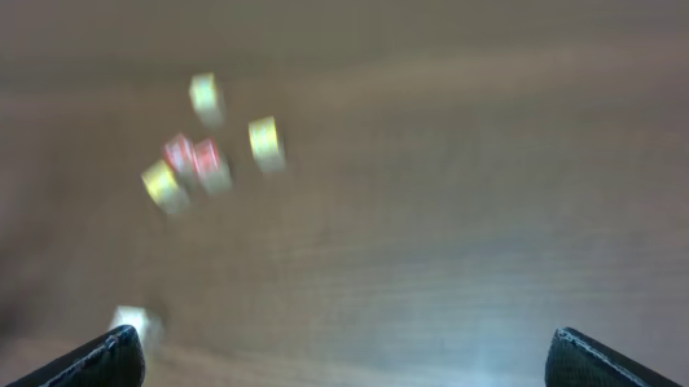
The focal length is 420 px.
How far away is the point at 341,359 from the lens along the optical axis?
34.6cm

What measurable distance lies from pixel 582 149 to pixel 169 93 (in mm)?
529

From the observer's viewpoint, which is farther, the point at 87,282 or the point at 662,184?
the point at 87,282

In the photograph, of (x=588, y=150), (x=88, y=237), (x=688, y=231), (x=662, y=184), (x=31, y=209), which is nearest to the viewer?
(x=688, y=231)

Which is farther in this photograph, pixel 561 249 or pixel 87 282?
pixel 87 282

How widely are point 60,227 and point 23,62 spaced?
0.345 metres

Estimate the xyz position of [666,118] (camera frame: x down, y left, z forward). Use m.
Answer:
(-0.072, -0.307, 0.399)

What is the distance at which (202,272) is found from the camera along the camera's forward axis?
422 millimetres

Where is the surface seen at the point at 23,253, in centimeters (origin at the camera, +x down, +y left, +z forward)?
(7.1, 38.1, 49.2)

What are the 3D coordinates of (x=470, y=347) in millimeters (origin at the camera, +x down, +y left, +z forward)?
(121, -99, 328)

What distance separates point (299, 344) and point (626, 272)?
273mm

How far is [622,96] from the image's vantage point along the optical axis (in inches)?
16.70

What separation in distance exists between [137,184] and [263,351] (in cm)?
27.9

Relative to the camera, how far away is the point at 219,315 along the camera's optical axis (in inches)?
15.42

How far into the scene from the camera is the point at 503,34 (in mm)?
490

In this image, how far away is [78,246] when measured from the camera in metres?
0.479

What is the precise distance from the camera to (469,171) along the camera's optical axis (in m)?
0.417

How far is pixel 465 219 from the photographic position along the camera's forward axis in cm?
38.9

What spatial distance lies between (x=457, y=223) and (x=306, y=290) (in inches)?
6.02

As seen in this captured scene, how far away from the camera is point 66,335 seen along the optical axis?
16.40 inches

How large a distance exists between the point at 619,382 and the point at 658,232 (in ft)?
1.132

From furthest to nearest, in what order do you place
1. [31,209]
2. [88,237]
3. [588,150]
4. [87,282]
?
1. [31,209]
2. [88,237]
3. [87,282]
4. [588,150]

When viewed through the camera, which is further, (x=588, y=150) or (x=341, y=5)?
(x=341, y=5)
